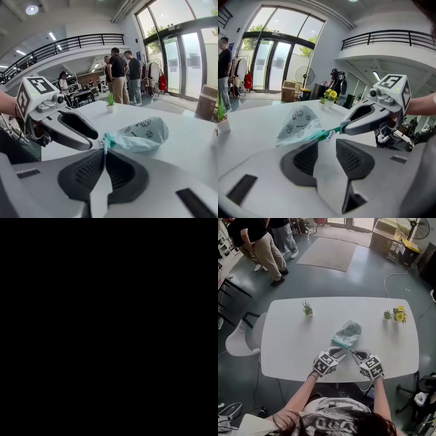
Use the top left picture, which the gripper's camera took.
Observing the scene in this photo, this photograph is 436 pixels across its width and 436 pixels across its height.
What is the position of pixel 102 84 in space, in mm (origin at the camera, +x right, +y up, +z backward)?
(-432, 1690, -4780)

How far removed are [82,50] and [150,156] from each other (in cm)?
431.8

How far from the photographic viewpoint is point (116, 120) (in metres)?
0.38

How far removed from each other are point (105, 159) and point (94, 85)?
5.23 meters

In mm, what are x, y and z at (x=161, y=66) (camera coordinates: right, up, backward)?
(2278, 1866, -2547)

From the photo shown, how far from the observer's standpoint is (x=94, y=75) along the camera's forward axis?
4.82 metres

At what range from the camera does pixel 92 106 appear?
2.207 ft

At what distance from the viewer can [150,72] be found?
2684 mm

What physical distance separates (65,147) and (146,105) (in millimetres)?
2525

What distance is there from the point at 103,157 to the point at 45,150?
333 millimetres

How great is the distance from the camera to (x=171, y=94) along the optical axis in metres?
2.58

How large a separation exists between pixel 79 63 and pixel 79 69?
73.2 centimetres

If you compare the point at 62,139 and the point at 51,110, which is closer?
the point at 62,139

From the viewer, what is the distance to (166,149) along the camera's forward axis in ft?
0.55

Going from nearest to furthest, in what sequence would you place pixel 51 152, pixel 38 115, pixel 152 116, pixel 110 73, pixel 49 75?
pixel 38 115
pixel 51 152
pixel 152 116
pixel 110 73
pixel 49 75

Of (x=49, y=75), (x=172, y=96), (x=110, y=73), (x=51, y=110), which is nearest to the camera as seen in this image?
(x=51, y=110)

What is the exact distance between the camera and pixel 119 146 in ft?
0.54

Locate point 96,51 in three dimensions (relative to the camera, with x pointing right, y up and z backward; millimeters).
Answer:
(-577, 2968, -3198)

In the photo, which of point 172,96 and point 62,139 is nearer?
point 62,139

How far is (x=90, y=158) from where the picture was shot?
71 millimetres

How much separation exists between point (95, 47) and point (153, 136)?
435.8 cm

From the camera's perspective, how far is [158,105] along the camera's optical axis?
6.994 feet

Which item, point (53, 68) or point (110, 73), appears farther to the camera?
point (53, 68)
